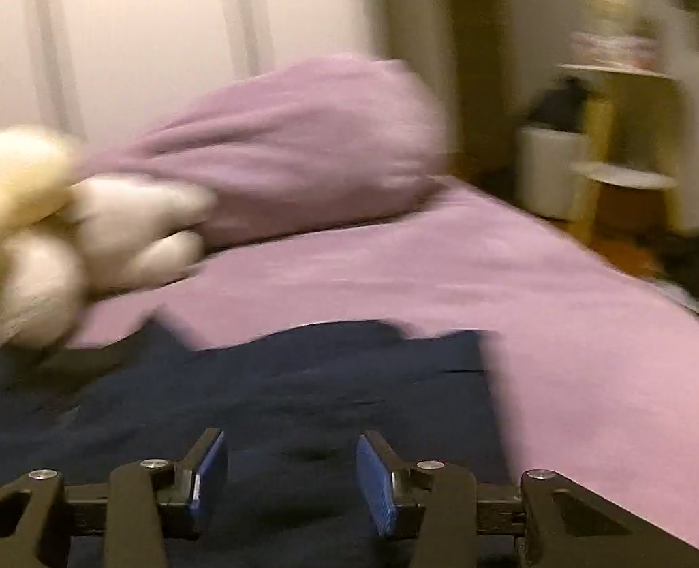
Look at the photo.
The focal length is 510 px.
Distance of the point at (658,366) from the lens?
Answer: 0.323 metres.
How far is the point at (189,30) from me, looking through this camera?
Answer: 1.713 metres.
Along the viewing direction, how far away is the point at (383,344)?
Answer: 0.333 metres.
Camera distance of the point at (407,35)?
Answer: 3.366 metres.
Estimate the distance from the camera to the point at (235,248).
Answer: 0.664 metres.
How far away from the viewer does the point at (272,360) sit?
Answer: 0.342 metres.
camera to the point at (572,5) distance pls
Answer: 1.999 metres.
I'm wondering how far the point at (189,30) is from the point at (383,344).
Answer: 1.825 metres.
